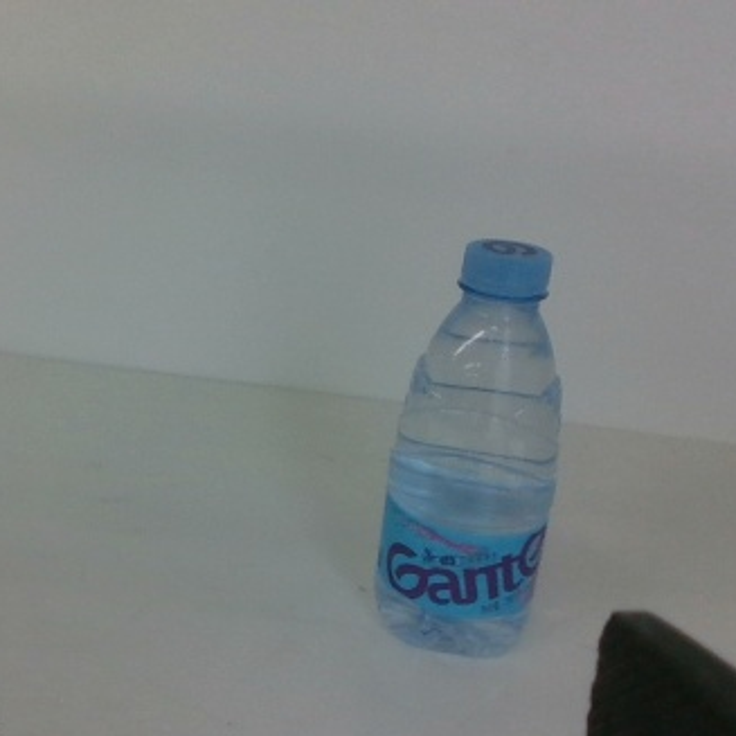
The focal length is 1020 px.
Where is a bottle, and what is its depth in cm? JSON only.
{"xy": [476, 446], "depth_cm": 37.7}
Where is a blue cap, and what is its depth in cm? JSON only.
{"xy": [505, 266], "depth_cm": 35.1}
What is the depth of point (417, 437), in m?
0.39
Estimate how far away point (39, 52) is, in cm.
61.0
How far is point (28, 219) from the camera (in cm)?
65.7
